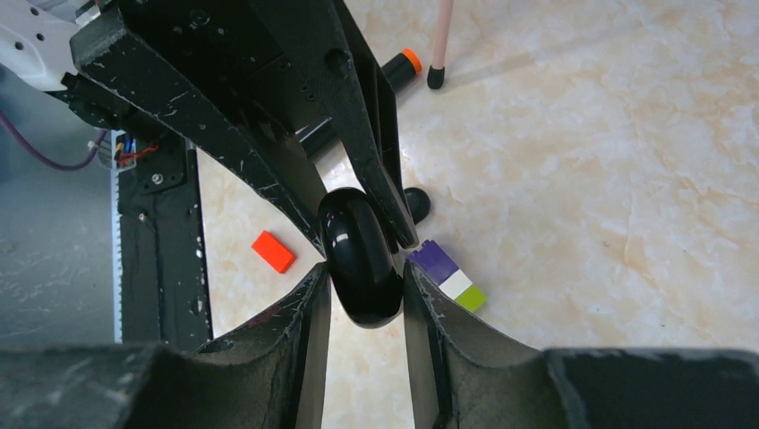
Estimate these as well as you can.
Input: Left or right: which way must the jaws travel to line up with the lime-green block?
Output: Right.
